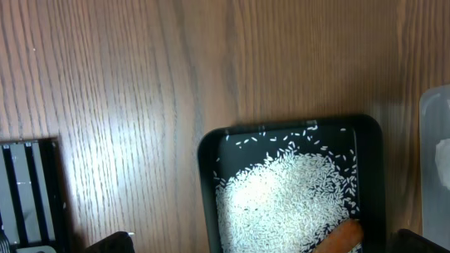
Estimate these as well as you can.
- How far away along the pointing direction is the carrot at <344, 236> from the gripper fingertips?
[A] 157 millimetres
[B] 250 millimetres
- A
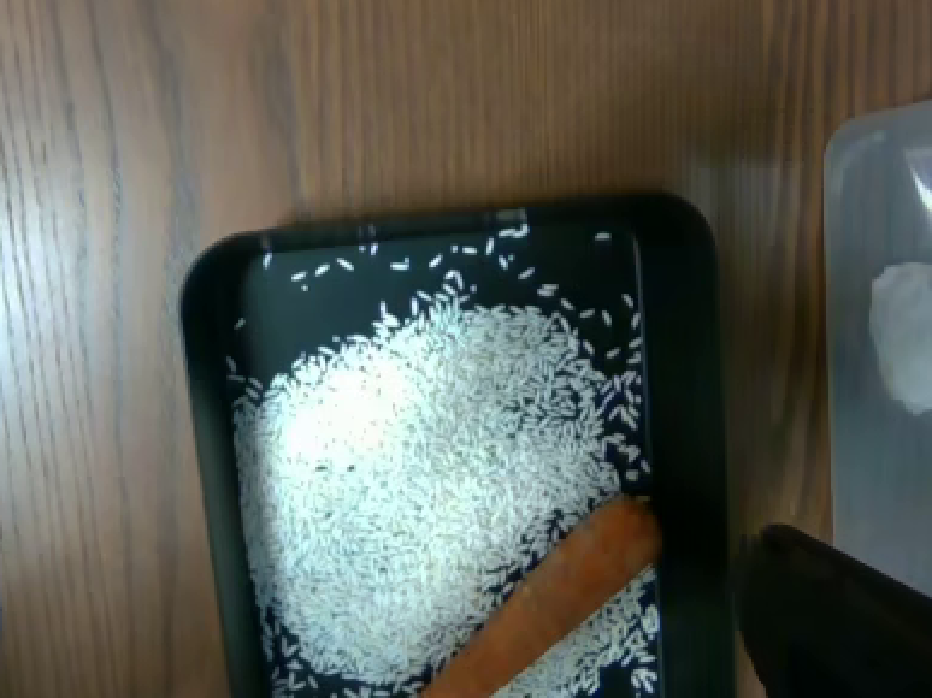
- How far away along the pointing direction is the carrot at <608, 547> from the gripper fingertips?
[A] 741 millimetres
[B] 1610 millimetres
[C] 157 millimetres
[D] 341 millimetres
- C
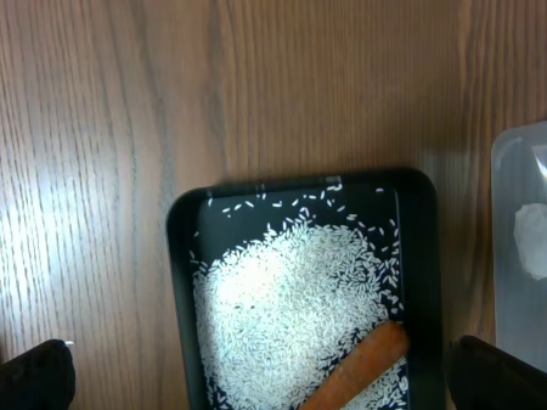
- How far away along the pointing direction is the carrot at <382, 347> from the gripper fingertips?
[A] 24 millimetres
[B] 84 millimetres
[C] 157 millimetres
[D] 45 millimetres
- C
